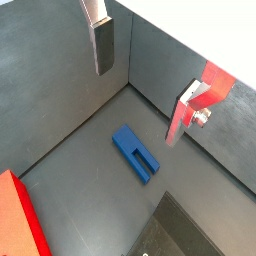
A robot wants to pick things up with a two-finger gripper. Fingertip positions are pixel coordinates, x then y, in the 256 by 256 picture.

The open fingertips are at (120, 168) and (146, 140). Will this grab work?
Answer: Yes

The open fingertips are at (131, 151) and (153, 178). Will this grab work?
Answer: No

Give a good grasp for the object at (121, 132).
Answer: [[123, 165], [145, 143]]

